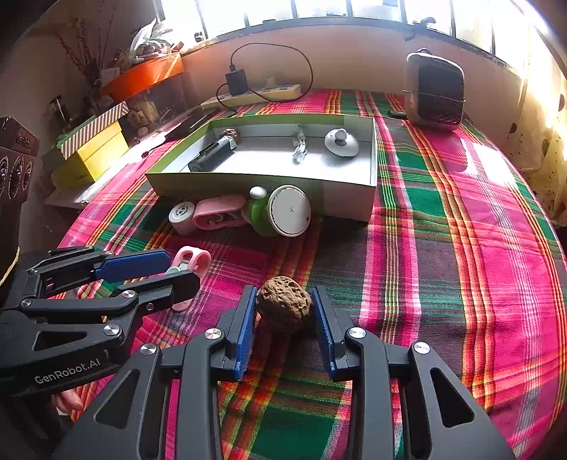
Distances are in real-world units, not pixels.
The vector from point <130, 200> to point <265, 397> has a length of 30 cm.
From the viewpoint of this photo, point <265, 397> is 10 cm away.
Measured in 3D, the distance from point <258, 113> to point <227, 237> is 31 cm.
Between point <428, 240> and point <217, 358>, the distance is 16 cm.
Between point <428, 240> and point <145, 314>, the lens is nearest to point <145, 314>.
The camera is separated from point <217, 358> by 7 cm.
